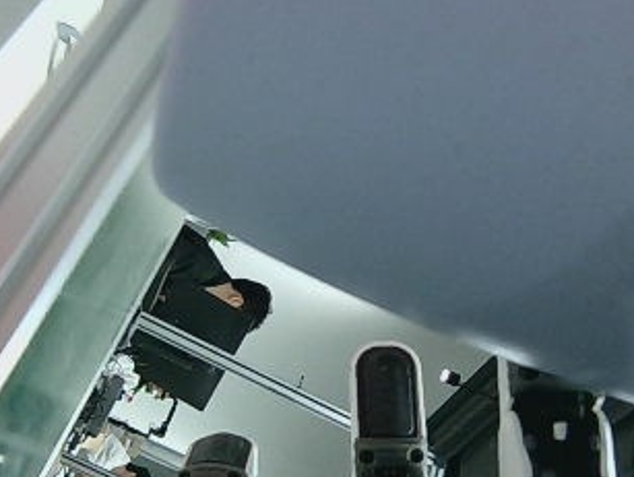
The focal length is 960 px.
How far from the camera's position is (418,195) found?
117 millimetres

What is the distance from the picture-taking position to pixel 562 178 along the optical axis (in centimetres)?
11.1

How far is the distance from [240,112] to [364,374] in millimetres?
129

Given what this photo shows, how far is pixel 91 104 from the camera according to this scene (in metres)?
0.35

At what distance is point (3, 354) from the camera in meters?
0.28

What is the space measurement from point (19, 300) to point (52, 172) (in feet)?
0.16

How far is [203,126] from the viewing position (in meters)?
0.12

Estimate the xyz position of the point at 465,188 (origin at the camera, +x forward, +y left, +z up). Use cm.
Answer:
(11.4, -1.8, 0.6)

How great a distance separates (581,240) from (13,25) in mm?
753

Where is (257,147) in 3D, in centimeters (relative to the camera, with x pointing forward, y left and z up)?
(12.1, 0.7, 1.1)

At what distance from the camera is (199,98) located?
0.12m

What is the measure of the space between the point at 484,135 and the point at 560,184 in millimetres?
10

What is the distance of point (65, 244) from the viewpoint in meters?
0.32

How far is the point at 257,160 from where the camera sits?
12.2 centimetres

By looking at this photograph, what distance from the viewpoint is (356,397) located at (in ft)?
0.78

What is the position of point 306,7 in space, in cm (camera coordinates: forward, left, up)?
(11.4, 0.1, 2.7)

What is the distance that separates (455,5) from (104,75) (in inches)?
10.45

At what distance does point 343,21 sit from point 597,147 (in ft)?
0.11
